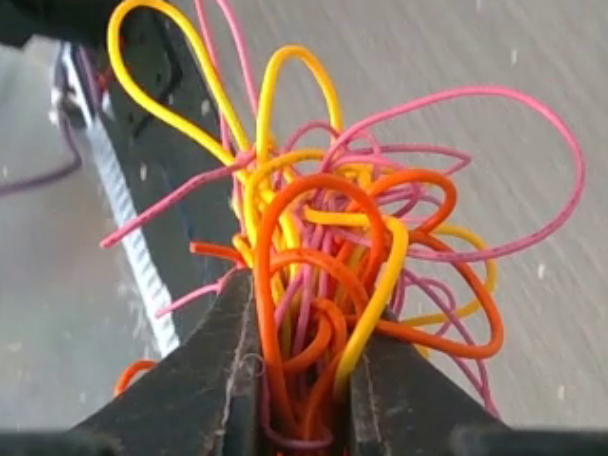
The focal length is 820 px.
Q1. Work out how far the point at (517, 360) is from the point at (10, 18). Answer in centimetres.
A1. 38

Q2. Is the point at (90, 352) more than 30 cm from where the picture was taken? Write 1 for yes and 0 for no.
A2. 1

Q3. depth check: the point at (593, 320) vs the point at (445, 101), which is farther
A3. point at (445, 101)

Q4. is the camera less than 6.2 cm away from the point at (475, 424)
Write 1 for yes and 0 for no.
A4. 0

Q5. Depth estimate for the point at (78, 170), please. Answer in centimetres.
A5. 64

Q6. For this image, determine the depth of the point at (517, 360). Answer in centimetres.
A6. 35

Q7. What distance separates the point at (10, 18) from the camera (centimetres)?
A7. 52

